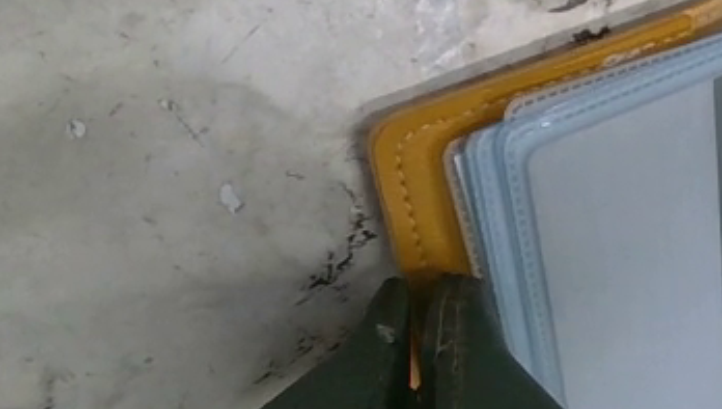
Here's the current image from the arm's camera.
depth from camera for the spot at pixel [349, 227]
Use millimeters. Tell me briefly. -> 146 millimeters, roughly.
depth from camera for the spot at pixel [351, 324]
Use millimeters. Answer in a sentence. -> It's roughly 154 millimeters from the lens.
Depth estimate for the spot at pixel [642, 366], please. Use millimeters. Answer in a sentence. -> Its depth is about 169 millimeters.
please estimate depth for the spot at pixel [110, 268]
Use millimeters. Tell me briefly. -> 136 millimeters from the camera.
From the camera's point of view, is the spot at pixel [542, 219] more than 200 millimeters away? Reply YES or NO. -> NO
camera to the spot at pixel [426, 235] distance pls
Use millimeters. Tell me briefly. -> Maybe 147 millimeters.
Let me check the distance from the spot at pixel [426, 235] to the spot at pixel [494, 46]. Use millimeters. Tell me briefly. -> Straight line: 32 millimeters.
